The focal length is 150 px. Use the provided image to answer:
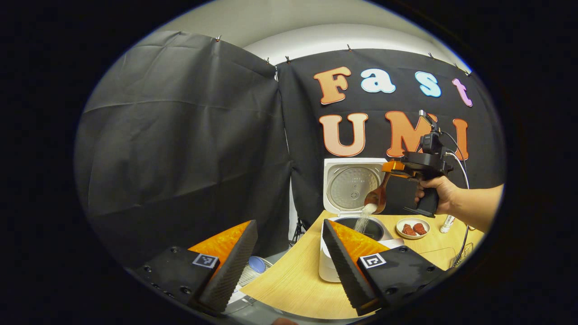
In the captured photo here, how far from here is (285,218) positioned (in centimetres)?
112.3

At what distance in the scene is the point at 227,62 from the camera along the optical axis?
570mm

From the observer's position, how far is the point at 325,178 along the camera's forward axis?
49.0 centimetres

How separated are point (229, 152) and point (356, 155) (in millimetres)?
733

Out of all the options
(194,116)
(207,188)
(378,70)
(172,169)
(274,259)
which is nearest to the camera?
(172,169)

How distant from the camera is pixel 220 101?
574mm

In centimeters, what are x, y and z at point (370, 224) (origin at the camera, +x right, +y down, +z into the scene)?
(31.1, 25.3, 44.1)

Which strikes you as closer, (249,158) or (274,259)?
(249,158)

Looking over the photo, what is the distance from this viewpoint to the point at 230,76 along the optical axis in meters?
0.613

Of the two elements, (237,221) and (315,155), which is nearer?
(237,221)

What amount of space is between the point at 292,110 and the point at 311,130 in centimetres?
23.0

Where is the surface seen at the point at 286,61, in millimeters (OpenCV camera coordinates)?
(-15, -1062, 983)

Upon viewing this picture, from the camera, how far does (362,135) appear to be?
0.791 m

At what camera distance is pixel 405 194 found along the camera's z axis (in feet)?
2.164

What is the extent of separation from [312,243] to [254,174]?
514 millimetres

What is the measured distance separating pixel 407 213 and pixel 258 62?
1.598 metres

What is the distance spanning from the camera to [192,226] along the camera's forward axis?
45.2cm

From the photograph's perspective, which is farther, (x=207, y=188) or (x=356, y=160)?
(x=207, y=188)

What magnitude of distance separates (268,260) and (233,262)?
124.4cm

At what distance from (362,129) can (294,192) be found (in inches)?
29.61

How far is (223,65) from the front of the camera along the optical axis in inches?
21.74

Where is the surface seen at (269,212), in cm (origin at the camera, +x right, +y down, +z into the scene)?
(-13.0, 36.6, 92.2)

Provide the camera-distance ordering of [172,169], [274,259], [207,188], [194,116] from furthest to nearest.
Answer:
[274,259] > [207,188] > [194,116] > [172,169]
